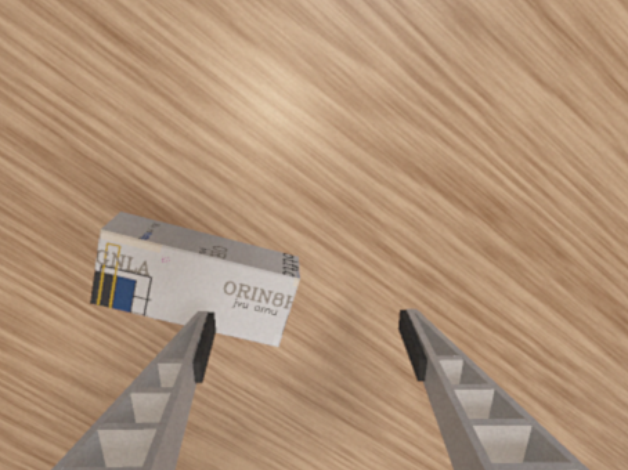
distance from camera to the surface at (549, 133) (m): 0.193
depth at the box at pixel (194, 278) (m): 0.181
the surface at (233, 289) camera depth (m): 0.183
